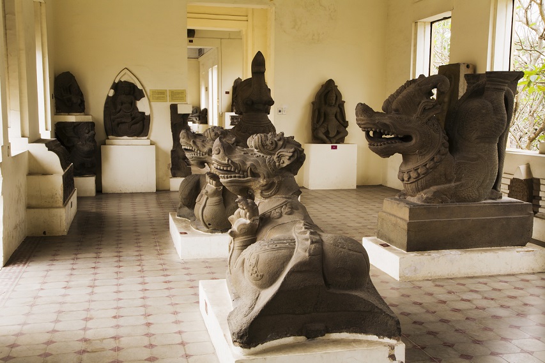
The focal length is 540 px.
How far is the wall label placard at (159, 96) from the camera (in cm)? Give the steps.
Endpoints: (149, 95), (167, 95)
Actual span ≈ 37.4 cm
Span in the image = 167 − 149 = 18 px
Depth = focal length × actual span ÷ span in the image = 540 × 37.4 ÷ 18 = 1122.0 cm
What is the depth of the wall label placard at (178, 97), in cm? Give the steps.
Endpoints: (168, 96), (186, 96)
Actual span ≈ 36.5 cm
Span in the image = 186 − 168 = 18 px
Depth = focal length × actual span ÷ span in the image = 540 × 36.5 ÷ 18 = 1095.0 cm
